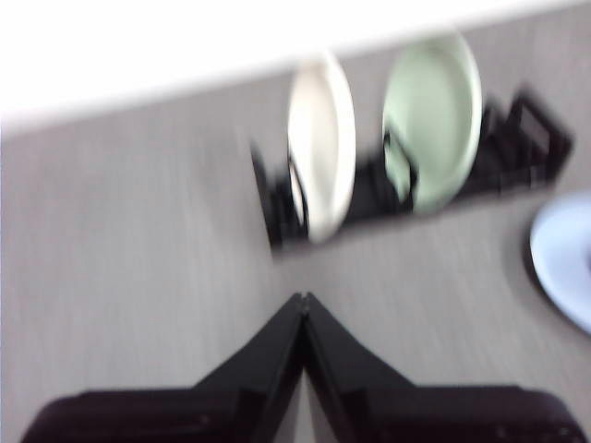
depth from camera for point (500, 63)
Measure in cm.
~74.9cm
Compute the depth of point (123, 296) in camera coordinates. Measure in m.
~0.529m
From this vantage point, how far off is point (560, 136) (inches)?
~20.6in
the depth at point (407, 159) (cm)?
~52.7cm
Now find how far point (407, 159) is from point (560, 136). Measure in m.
~0.190m
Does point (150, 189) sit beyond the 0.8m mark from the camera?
no
